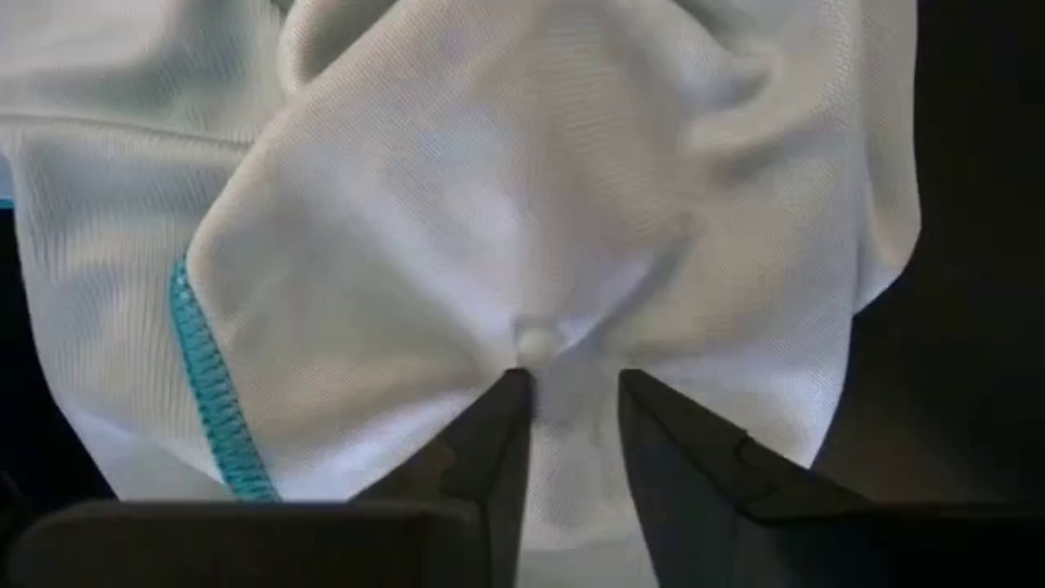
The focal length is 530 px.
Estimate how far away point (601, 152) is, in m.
0.11
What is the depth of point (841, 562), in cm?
4.2
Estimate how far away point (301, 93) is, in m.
0.10
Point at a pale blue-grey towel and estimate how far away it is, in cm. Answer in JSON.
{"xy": [539, 213], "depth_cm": 10.9}
